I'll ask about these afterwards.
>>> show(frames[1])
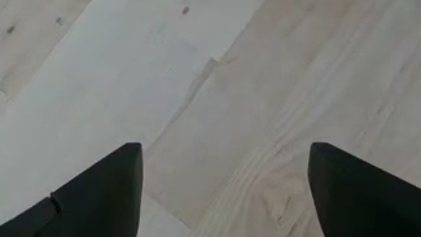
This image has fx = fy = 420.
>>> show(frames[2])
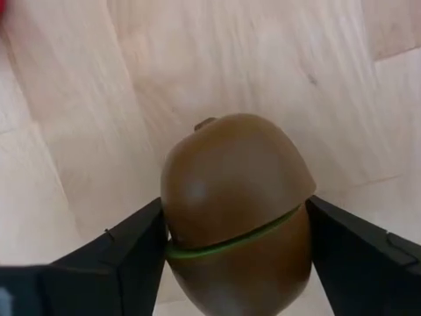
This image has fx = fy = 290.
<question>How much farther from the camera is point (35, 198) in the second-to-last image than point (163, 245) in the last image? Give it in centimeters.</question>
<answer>16.7 cm.</answer>
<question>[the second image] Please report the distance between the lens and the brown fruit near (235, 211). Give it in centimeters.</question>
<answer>8.1 cm.</answer>
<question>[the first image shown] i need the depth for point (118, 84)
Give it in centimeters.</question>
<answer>26.4 cm.</answer>
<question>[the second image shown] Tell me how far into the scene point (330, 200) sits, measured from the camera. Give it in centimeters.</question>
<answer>11.9 cm.</answer>
